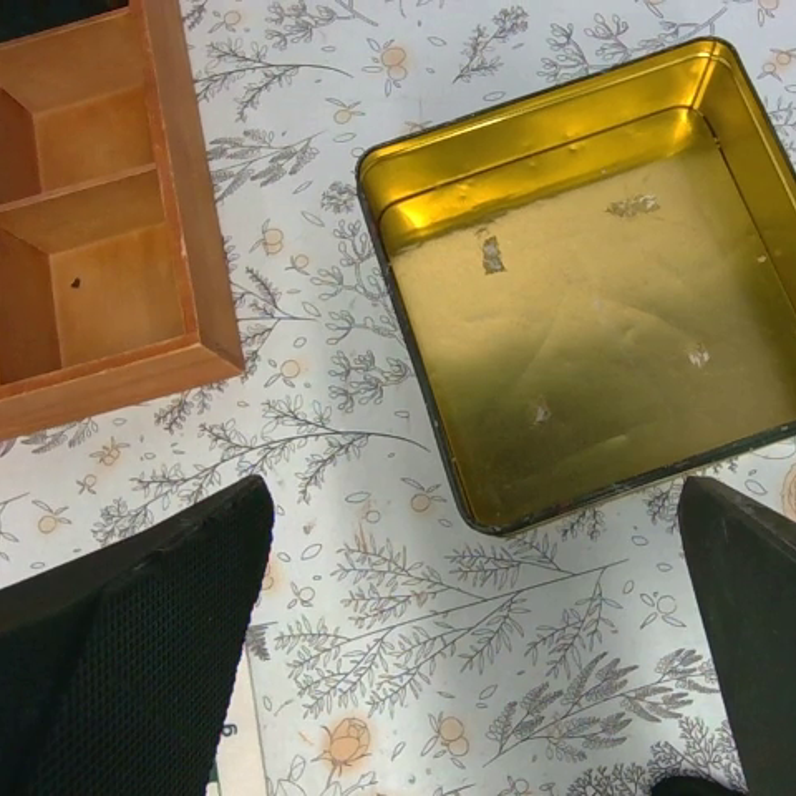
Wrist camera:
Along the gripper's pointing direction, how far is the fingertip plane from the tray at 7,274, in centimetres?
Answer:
Along where the gripper points, the separation between its tips and the tray at 7,274 is 17.0 centimetres.
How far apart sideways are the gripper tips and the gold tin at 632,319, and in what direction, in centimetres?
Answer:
The lateral shift required before the jaws line up with the gold tin at 632,319 is 7.0 centimetres to the right.
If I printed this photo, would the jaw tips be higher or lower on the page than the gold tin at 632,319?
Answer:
In the photo, the jaw tips appear lower than the gold tin at 632,319.
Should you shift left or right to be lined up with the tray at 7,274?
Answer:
Relative to the end effector, the tray at 7,274 falls on the left.
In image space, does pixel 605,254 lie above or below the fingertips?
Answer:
Pixel 605,254 appears above the fingertips in the shot.
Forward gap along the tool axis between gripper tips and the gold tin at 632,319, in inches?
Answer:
The gold tin at 632,319 lies ahead of the gripper tips, along the gripper axis, by 6.3 inches.
